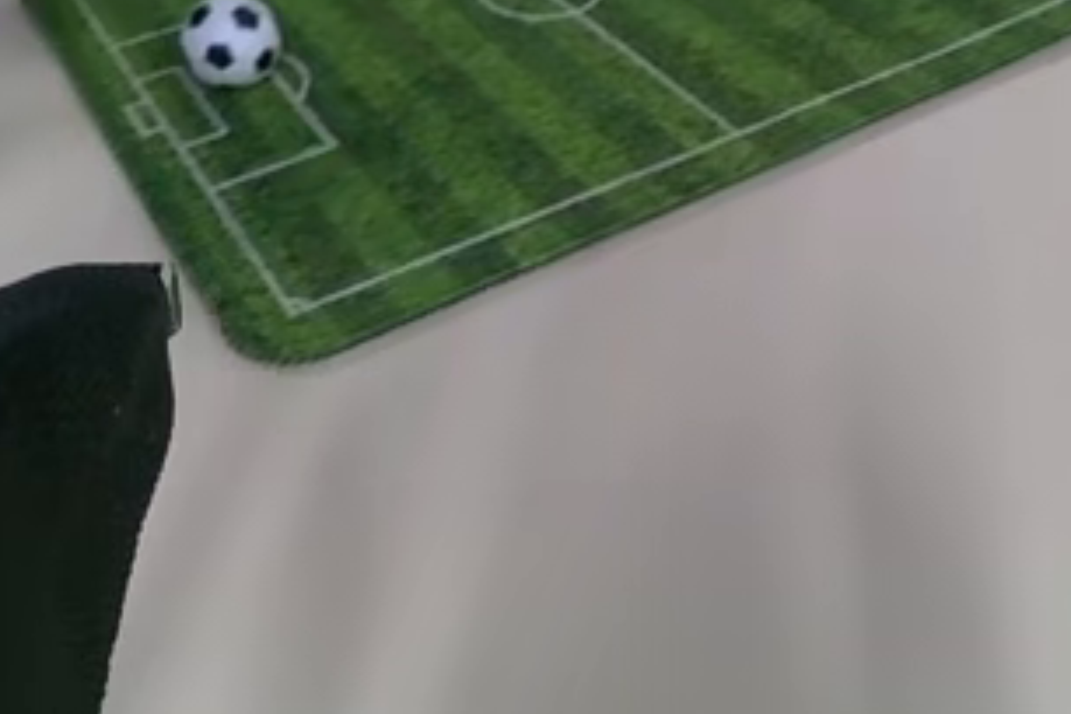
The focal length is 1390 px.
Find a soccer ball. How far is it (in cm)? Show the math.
Position in the image: (229, 29)
Opposite edges: (183, 40), (278, 40)
Apparent size = 278 - 183 = 95 px
Physical size ≈ 2.2 cm
Depth = focal length × physical size / apparent size = 1390 × 2.2 / 95 = 32.2 cm
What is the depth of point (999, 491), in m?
0.218
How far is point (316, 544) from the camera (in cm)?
21.9
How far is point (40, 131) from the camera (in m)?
0.325
